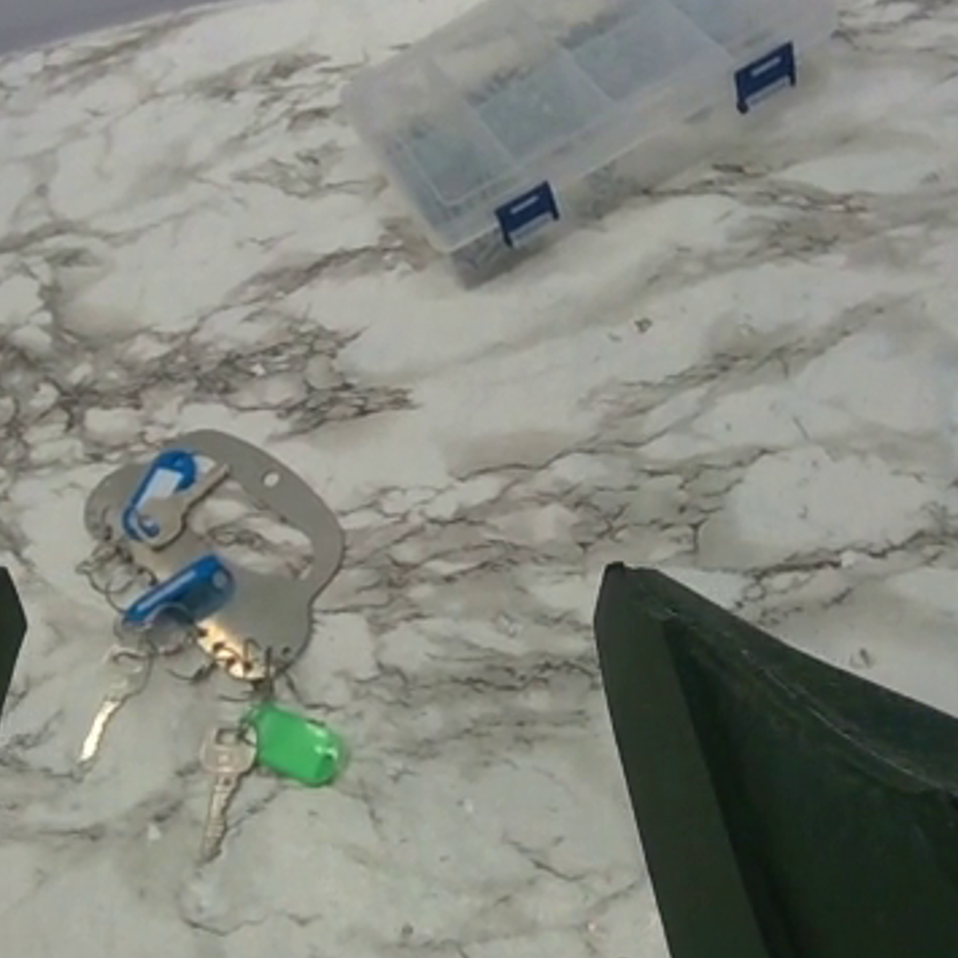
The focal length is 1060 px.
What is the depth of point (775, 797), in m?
0.089
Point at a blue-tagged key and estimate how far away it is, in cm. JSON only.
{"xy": [203, 586], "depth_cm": 45.8}
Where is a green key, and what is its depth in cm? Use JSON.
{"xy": [298, 748], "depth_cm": 40.3}
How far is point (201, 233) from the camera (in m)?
0.599
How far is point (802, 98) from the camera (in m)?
0.484
